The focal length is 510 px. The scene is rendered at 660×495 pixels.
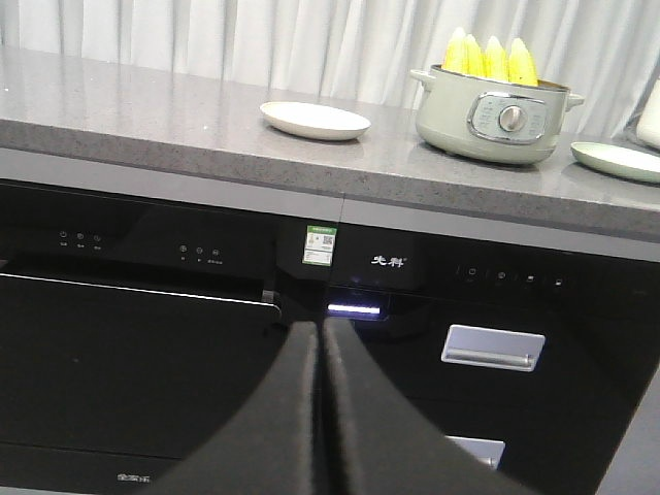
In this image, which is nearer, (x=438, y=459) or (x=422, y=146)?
(x=438, y=459)

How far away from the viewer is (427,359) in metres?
0.872

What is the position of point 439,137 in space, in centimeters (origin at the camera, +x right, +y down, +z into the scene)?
(20.5, -14.9, 86.3)

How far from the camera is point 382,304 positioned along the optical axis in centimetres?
82.8

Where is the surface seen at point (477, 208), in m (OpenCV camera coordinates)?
(0.234, -0.026, 0.749)

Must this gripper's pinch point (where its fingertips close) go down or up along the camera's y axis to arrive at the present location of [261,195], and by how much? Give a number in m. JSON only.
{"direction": "up", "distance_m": 0.075}

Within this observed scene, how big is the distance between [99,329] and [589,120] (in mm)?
1252

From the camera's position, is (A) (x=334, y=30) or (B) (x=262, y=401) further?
(A) (x=334, y=30)

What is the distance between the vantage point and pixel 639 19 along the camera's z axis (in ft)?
4.074

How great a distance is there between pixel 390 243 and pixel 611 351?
0.433 m

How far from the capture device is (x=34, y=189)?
0.734 metres

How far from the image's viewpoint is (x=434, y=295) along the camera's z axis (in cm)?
82.3

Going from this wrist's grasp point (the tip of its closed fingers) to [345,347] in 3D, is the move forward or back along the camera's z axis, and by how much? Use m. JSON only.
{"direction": "back", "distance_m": 0.020}

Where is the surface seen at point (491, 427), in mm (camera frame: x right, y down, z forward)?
(314, 364, 935)

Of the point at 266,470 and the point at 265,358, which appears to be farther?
the point at 265,358

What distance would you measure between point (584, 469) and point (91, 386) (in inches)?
36.06

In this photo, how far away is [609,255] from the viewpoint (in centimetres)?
79.8

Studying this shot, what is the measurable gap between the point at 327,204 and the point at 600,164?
51.5 centimetres

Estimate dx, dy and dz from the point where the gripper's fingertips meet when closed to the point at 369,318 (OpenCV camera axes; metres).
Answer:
(0.085, 0.120, 0.717)

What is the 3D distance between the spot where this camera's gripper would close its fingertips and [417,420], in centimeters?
4.6

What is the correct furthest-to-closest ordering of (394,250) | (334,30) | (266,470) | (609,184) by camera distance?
(334,30) > (609,184) > (394,250) > (266,470)

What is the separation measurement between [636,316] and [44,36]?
1389 millimetres

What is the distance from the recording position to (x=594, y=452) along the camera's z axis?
0.964m

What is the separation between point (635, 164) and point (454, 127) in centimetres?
42.7

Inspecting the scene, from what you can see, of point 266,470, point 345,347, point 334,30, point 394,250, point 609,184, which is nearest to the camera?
point 266,470

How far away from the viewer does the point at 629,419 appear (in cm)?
93.1

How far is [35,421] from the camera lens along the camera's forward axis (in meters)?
0.898
